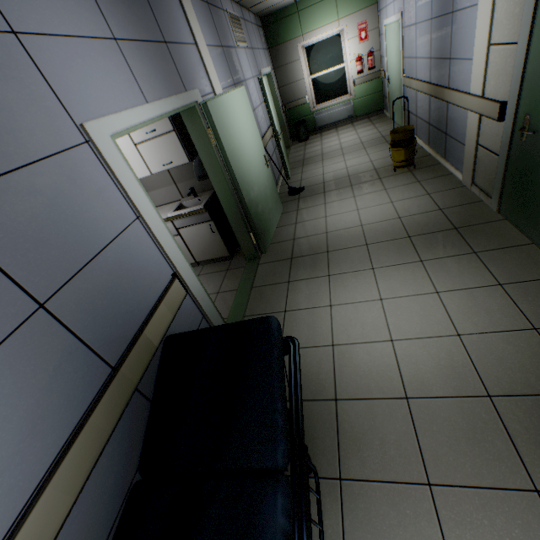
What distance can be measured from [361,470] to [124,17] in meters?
3.56

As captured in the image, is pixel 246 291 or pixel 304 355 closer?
pixel 304 355

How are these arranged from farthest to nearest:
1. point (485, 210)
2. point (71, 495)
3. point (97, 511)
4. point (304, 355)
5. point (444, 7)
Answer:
point (444, 7), point (485, 210), point (304, 355), point (97, 511), point (71, 495)

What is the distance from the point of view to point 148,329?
166 cm

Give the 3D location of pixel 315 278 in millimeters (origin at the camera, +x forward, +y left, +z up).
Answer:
(3277, -558, -97)

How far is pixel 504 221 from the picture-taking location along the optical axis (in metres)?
3.02

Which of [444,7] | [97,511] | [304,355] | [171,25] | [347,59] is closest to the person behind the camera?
[97,511]

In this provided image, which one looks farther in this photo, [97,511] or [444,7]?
[444,7]

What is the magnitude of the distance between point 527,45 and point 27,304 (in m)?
3.95

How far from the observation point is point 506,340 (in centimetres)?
203

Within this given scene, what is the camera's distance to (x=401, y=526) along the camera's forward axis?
57.2 inches

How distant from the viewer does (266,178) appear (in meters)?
4.39

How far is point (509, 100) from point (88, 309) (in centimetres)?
393

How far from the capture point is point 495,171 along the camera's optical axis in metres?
3.08

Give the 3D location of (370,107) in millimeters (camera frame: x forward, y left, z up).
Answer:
(8414, -3142, 5062)

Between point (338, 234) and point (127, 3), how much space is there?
314cm

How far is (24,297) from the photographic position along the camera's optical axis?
43.9 inches

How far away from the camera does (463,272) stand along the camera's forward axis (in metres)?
2.65

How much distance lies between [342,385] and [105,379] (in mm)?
1658

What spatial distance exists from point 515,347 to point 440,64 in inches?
166

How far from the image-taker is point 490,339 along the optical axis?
6.78ft

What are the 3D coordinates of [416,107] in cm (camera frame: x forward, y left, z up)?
(540, -293, 325)

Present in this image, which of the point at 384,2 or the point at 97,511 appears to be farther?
the point at 384,2
